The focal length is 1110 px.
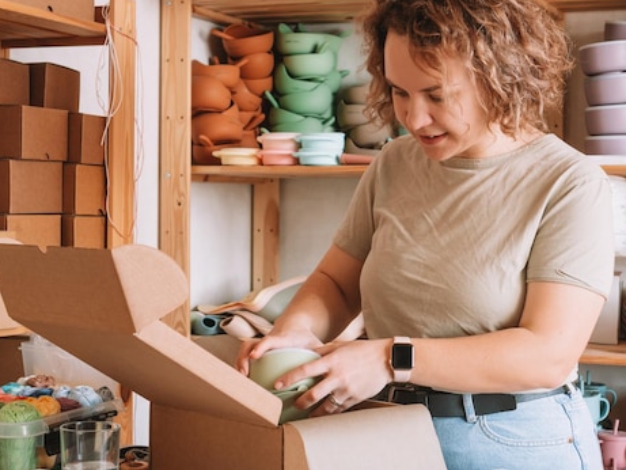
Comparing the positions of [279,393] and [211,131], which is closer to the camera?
[279,393]

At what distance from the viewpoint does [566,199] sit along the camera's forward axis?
61.0 inches

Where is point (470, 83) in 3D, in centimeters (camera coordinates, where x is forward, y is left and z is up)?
(155, -22, 21)

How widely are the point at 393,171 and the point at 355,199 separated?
10 centimetres

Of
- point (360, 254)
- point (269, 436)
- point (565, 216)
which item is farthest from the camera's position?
point (360, 254)

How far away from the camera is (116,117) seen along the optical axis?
2.41 m

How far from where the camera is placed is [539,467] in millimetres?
1584

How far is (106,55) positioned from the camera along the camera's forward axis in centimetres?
269

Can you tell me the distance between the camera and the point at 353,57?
3223 mm

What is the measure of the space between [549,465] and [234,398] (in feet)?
1.94

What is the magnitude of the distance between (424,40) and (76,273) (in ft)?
2.12

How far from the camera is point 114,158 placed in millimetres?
2398

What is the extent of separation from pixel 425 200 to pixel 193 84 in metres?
1.37

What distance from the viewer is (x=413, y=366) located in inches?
56.3

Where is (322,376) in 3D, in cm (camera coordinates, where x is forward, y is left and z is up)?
(138, -1, -18)

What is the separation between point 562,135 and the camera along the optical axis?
2.96 m

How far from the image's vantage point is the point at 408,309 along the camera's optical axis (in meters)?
1.62

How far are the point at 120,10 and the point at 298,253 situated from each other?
1.15 m

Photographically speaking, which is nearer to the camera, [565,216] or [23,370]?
[565,216]

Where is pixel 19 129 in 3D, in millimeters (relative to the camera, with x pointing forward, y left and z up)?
(2155, 567, 203)

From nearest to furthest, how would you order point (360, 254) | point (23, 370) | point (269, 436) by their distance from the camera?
point (269, 436)
point (360, 254)
point (23, 370)

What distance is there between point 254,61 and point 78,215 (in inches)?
34.6

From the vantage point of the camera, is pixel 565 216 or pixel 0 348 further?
pixel 0 348
